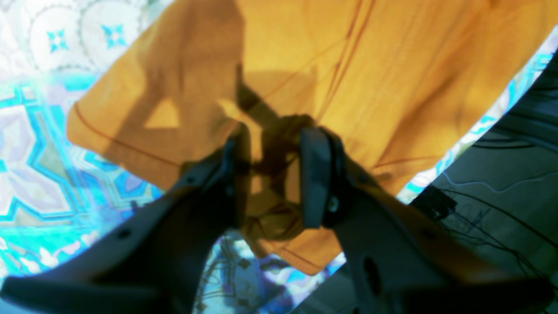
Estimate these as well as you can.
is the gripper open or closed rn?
It's mostly closed, with just a narrow gap between the fingers.
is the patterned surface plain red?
No, it's mostly light blue and white.
What's the 3D distance the spot seen at (370, 65) to the spot at pixel (57, 62)? Measure in centimetres.
around 16.0 cm
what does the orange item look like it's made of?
Soft fabric
